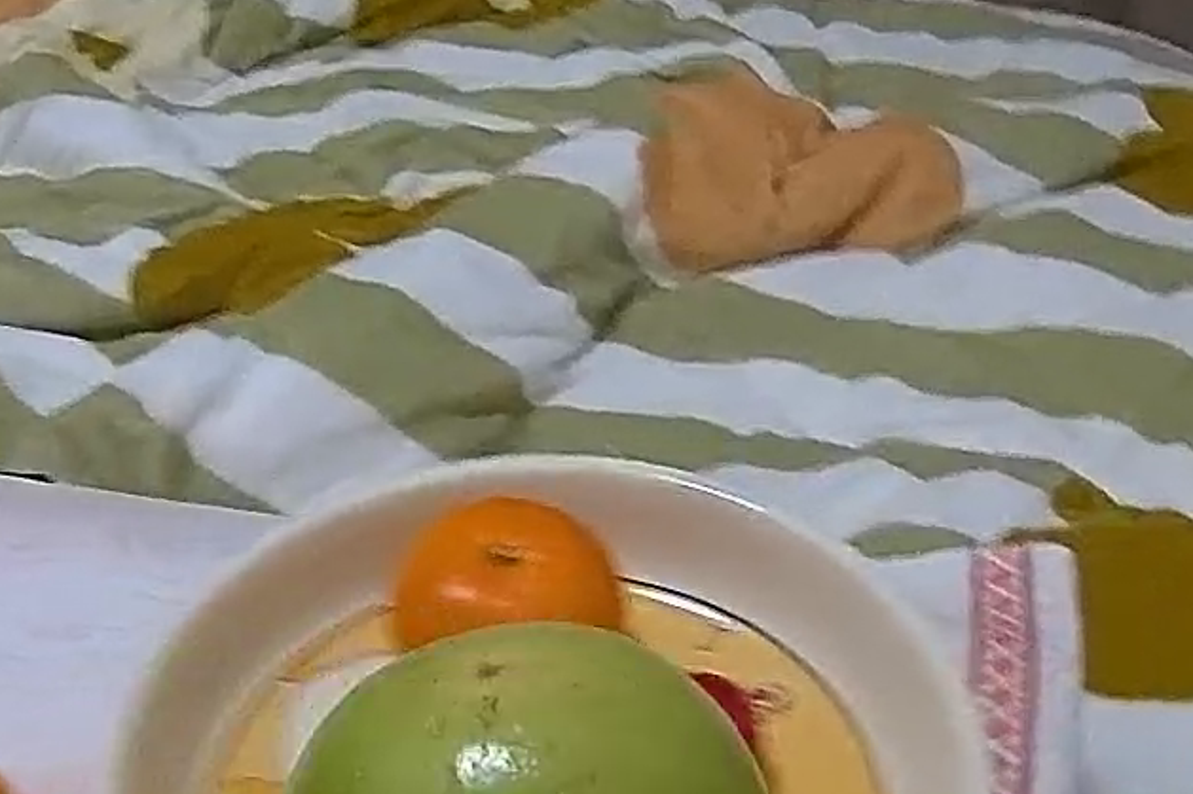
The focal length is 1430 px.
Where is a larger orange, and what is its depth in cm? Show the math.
Position in the image: (490, 563)
Edge pixels: (396, 577), (610, 557)
Apparent size = √((610 - 396)² + (577 - 557)²) = 215 px
True size ≈ 5.1 cm
Depth = focal length · true size / apparent size = 1430 · 5.1 / 215 = 33.9 cm
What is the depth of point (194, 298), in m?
0.83
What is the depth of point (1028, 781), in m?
0.33
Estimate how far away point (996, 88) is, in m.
1.03
